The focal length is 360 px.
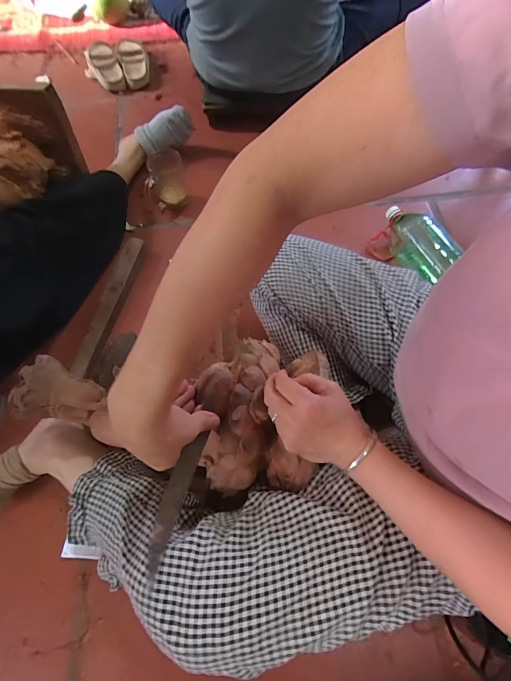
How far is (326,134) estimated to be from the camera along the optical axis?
212 millimetres

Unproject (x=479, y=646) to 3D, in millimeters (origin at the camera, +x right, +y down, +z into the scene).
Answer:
(303, 415, 483)

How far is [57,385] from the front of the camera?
48.2 centimetres

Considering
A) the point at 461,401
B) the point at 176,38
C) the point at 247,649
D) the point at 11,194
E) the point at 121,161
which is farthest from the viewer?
the point at 176,38

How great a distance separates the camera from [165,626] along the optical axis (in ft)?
1.09

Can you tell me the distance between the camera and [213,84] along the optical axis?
2.851ft

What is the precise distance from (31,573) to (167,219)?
2.408 feet

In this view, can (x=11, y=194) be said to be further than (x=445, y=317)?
Yes

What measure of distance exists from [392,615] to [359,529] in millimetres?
88

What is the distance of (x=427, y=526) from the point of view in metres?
0.33

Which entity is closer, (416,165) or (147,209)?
(416,165)

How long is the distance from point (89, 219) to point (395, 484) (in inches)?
28.77

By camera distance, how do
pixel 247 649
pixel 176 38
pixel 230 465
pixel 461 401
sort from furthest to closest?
pixel 176 38 > pixel 230 465 > pixel 247 649 > pixel 461 401

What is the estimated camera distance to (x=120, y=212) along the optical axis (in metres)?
0.80

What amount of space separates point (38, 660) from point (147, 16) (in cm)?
165.4

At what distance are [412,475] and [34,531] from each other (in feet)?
1.90

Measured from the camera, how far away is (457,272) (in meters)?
0.29

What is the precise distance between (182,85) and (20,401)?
3.236 ft

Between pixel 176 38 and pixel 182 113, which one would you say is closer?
pixel 182 113

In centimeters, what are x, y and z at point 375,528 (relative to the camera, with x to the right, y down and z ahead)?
(12.3, 19.3, 36.6)

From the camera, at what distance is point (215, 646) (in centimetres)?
32.4

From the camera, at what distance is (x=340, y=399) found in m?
0.39

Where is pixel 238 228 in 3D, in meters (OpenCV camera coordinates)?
(-0.011, -0.077, 0.244)
